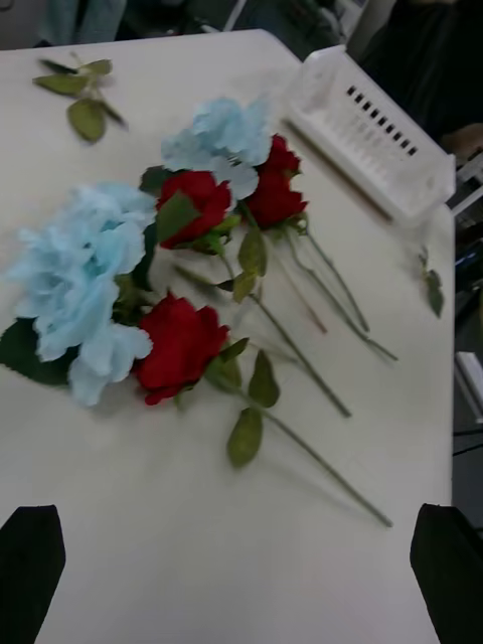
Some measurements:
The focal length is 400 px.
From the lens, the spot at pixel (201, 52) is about 726 millimetres away.
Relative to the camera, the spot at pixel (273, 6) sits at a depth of 4130 millimetres.
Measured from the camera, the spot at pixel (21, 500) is 239 millimetres away.
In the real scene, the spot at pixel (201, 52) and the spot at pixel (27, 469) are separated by 766 millimetres, point to point.
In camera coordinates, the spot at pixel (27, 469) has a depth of 249 millimetres.
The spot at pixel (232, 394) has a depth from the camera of 366 millimetres.
